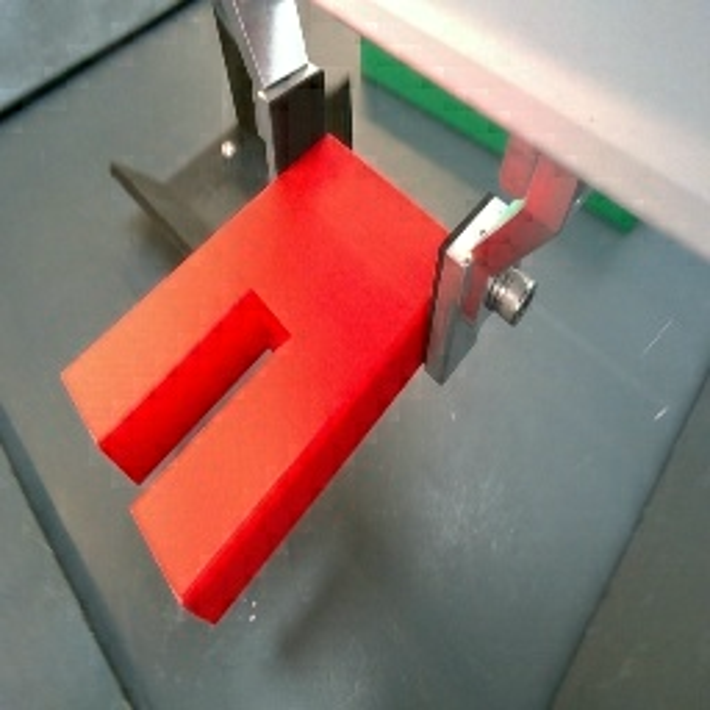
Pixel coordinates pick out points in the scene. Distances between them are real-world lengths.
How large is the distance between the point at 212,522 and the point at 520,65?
3.84 inches

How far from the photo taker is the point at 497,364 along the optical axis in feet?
0.79

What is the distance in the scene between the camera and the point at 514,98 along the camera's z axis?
69 millimetres

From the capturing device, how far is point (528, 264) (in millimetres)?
272

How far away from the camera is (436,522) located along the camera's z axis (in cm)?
20.7

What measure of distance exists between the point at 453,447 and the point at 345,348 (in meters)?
0.12

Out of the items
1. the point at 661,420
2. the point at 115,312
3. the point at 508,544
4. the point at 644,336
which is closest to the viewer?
the point at 508,544

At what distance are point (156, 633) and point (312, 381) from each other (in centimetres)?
13.7

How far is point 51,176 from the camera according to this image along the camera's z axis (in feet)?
1.10

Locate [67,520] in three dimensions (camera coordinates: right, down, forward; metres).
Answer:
(-0.142, 0.063, 0.218)

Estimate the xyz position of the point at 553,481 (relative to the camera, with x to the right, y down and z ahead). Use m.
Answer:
(0.102, 0.047, 0.212)

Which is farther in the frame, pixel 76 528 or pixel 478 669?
pixel 76 528

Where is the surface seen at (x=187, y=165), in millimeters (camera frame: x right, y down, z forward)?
(-118, -106, 319)

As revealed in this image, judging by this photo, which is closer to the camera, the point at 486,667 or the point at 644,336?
the point at 486,667

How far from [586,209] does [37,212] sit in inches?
15.43

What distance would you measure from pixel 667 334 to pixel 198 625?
27.3cm

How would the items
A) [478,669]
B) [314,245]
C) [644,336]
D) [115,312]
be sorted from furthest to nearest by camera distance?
1. [115,312]
2. [644,336]
3. [478,669]
4. [314,245]

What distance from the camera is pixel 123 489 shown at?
22.3cm

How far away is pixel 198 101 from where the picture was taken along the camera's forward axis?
1.202ft

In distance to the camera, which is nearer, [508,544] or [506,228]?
[506,228]

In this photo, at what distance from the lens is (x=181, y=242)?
0.800 ft

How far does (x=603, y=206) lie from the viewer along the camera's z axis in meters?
0.28

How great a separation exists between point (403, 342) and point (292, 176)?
65 millimetres
